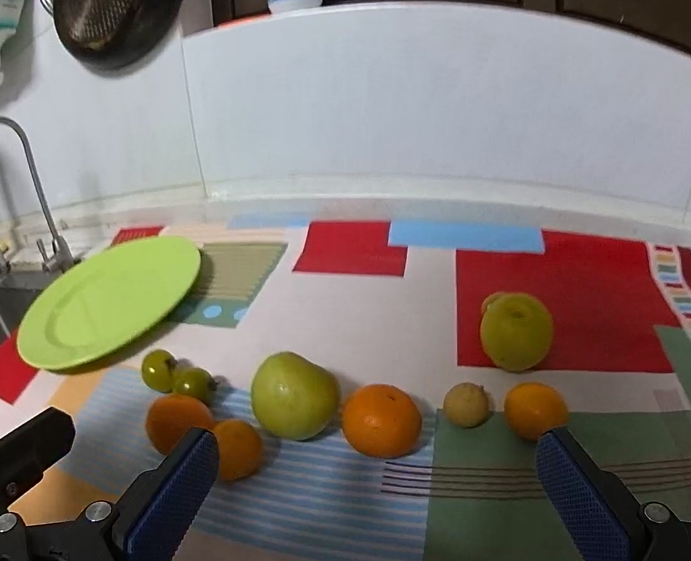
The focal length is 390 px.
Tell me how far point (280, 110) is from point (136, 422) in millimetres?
332

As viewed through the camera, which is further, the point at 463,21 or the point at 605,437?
the point at 463,21

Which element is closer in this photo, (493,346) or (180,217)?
(493,346)

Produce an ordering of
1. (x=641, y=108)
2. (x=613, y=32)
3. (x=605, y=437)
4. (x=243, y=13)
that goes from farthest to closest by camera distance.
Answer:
(x=243, y=13) → (x=641, y=108) → (x=613, y=32) → (x=605, y=437)

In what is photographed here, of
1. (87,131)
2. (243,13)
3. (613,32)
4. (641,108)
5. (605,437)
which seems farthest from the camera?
(87,131)

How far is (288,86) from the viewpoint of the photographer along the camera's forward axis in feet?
1.223

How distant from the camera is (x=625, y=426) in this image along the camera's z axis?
18.2cm

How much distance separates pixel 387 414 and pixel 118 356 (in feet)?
0.780

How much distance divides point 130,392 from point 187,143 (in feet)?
1.024

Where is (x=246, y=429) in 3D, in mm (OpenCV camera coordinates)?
(-53, 77, 188)

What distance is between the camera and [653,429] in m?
0.175

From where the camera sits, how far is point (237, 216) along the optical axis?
0.453m

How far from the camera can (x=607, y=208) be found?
1.145ft

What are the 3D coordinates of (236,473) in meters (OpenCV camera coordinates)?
(-0.059, 0.099, 0.178)

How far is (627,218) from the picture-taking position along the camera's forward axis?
0.341 metres

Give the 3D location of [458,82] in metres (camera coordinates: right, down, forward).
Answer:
(0.106, -0.198, 0.335)

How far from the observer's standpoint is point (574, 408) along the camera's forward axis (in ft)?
0.666

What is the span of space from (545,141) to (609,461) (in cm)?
31.1

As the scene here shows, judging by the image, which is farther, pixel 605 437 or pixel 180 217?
pixel 180 217

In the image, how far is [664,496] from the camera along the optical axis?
0.135 m

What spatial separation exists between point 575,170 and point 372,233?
0.232 m

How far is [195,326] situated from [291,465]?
162mm

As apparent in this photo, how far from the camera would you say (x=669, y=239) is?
1.092 ft
